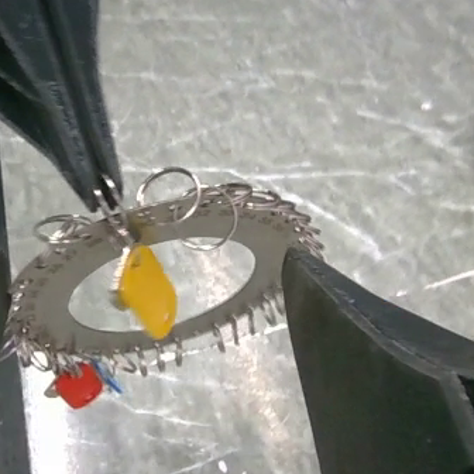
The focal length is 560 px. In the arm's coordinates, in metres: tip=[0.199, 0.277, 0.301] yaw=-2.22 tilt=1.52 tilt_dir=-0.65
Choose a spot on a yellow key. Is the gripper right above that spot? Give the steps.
Yellow key: pixel (148, 292)
Where the gripper would land: (198, 472)
Error right in the image ~ -0.005 m
Error up in the image ~ 0.016 m
Image right, in the arm's axes = (cos(yaw), sin(yaw)) = (cos(-2.22), sin(-2.22)) = (-0.605, -0.797)
Image up, in the arm's axes = (-sin(yaw), cos(yaw)) = (0.797, -0.605)
Move = error right * image right + error up * image up = -0.005 * (-0.605, -0.797) + 0.016 * (0.797, -0.605) = (0.016, -0.006) m
Target = tip + move = (0.199, 0.277) + (0.016, -0.006) = (0.215, 0.271) m
Distance to move = sqrt(0.016**2 + (-0.006)**2) = 0.017 m
Lined up (within 0.02 m)? 0.017 < 0.02, so yes
